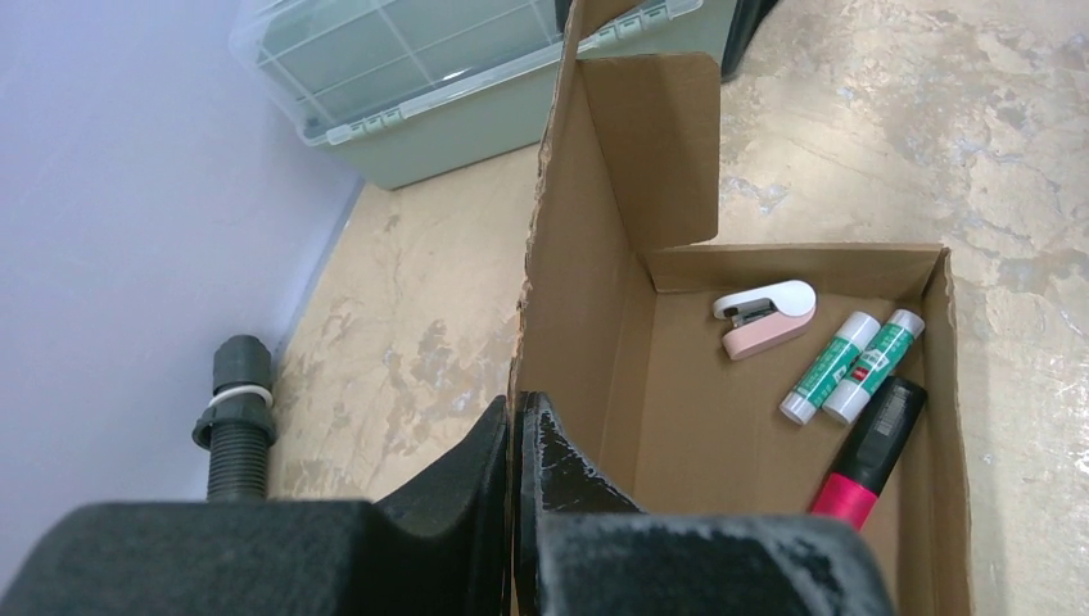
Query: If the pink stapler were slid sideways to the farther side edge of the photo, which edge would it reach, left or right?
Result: left
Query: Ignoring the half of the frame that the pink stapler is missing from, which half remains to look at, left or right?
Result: right
